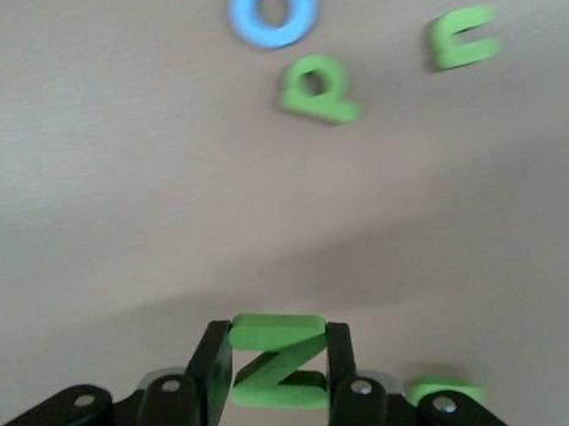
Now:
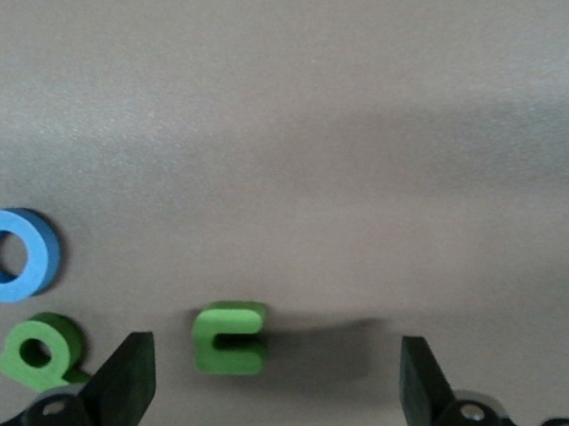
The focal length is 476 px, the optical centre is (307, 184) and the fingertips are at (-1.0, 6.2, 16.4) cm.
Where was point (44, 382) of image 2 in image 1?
[326, 105]
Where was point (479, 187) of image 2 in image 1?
out of view
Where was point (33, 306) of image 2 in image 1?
[297, 52]
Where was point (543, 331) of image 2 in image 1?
out of view
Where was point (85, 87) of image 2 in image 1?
out of view
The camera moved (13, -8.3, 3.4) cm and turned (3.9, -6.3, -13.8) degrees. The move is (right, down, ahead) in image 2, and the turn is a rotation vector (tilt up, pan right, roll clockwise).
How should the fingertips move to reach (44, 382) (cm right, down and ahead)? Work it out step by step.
In image 1: (326, 105)
Lens distortion: small
Without the rotation = (326, 105) rotated by (-3.9, 6.3, 13.8) degrees = (393, 150)
Disparity in x = 393 - 44 = 349 px
Pixels from centre = 393 - 307 = 86 px
Depth = (focal length * move right - pixels from centre * move ahead) / disparity = (476 * 13 - 86 * 3.4) / 349 = (6188 - 292.4) / 349 = 5895.6 / 349 = 16.9 cm
Right of the camera = (x - centre x) * depth / focal length = (44 - 307) * 16.9 / 476 = -9.3 cm
Down from the camera = (y - centre y) * depth / focal length = (382 - 184) * 16.9 / 476 = 7.0 cm
Offset = (right, down, depth) - fingertips = (-9.3, 7.0, 16.9) - (-1.0, 6.2, 16.4) = (-8.3, 0.8, 0.5) cm
If I closed now, would that point be between the fingertips? no
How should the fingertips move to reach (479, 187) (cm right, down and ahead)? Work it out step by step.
In image 1: out of view, so can't triangulate
Depth: about 15.9 cm
Right of the camera = (x - centre x) * depth / focal length = (479 - 307) * 15.9 / 476 = 5.7 cm
Down from the camera = (y - centre y) * depth / focal length = (187 - 184) * 15.9 / 476 = 0.1 cm
Offset = (right, down, depth) - fingertips = (5.7, 0.1, 15.9) - (-1.0, 6.2, 16.4) = (6.7, -6.1, -0.5) cm
If I closed now, would that point be between the fingertips? no
